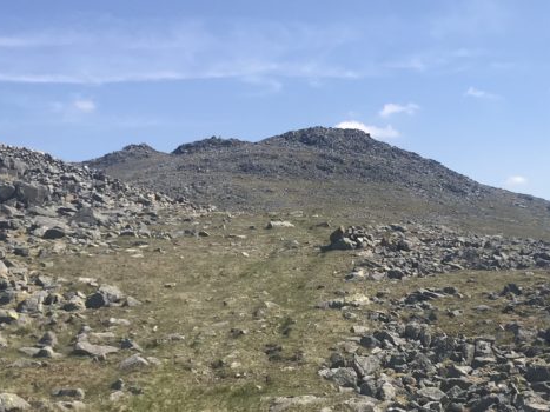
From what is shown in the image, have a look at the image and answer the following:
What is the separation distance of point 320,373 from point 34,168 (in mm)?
64134

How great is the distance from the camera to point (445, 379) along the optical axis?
2397 centimetres

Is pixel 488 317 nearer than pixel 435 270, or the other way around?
pixel 488 317

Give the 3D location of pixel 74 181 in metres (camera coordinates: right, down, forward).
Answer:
(-24.21, -2.94, 78.62)

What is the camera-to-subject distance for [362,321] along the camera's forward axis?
112 feet

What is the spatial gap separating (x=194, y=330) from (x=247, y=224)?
38.4 metres

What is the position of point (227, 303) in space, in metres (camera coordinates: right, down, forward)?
(-2.81, 5.98, 38.35)

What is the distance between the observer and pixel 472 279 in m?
46.0

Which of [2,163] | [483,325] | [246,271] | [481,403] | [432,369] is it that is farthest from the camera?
[2,163]

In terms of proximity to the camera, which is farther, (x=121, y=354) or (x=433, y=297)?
(x=433, y=297)

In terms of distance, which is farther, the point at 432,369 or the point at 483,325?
the point at 483,325

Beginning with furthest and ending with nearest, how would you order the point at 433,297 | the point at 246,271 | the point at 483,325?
1. the point at 246,271
2. the point at 433,297
3. the point at 483,325

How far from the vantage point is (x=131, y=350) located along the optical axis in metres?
29.0

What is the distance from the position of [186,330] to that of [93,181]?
53.6m

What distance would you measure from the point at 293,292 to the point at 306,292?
877 mm

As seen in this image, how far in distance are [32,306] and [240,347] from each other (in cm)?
1217

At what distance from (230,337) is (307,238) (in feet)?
104

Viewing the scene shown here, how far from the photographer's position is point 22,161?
82.0m

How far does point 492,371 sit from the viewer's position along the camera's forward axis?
82.2 ft

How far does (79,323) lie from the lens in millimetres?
33103

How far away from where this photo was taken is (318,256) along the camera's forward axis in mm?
53544

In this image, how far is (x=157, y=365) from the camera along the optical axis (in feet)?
89.1

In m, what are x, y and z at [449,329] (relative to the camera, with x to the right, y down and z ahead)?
(9.58, 6.78, 32.91)
